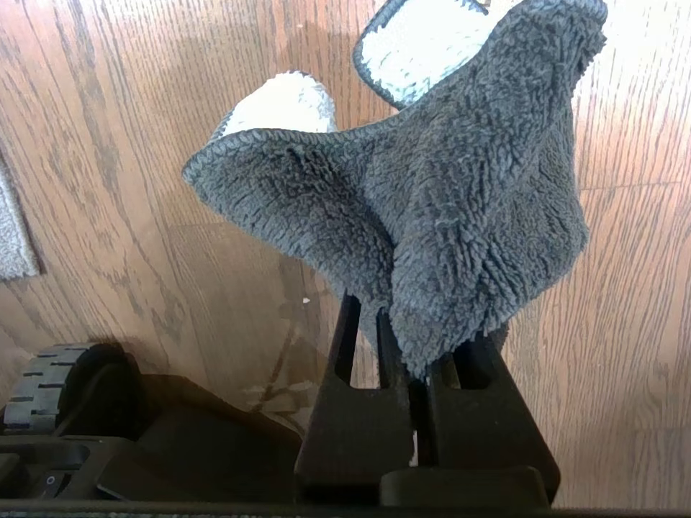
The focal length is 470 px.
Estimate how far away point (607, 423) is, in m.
0.572
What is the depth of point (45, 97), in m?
0.425
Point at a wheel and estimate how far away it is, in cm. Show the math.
Location: (59, 373)
Opposite edges: (35, 357), (77, 405)
Size in the image = sqrt((77 - 35)^2 + (405 - 357)^2) = 64 px
Actual size ≈ 6.3 cm
Distance from the camera = focal length * actual size / size in the image = 470 * 6.3 / 64 = 46.3 cm
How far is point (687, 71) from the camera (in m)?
0.412
